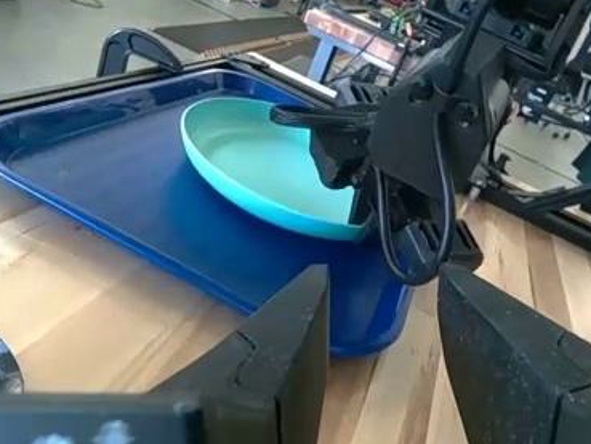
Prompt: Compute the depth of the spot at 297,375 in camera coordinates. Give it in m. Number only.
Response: 0.068

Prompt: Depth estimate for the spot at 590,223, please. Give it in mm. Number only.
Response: 760

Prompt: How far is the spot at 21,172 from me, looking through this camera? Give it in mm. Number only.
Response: 415

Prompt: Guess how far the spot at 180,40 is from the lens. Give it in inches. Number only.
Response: 153.5

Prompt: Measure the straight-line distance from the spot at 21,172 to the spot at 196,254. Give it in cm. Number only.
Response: 14.9

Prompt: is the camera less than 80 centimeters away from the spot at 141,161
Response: Yep

